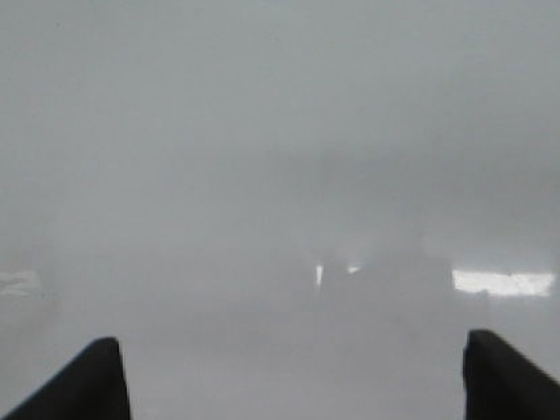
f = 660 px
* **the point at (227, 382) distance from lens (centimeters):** 31.6
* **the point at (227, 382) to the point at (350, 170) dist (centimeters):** 11.6
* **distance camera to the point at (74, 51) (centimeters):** 32.9
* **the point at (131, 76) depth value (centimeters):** 32.4
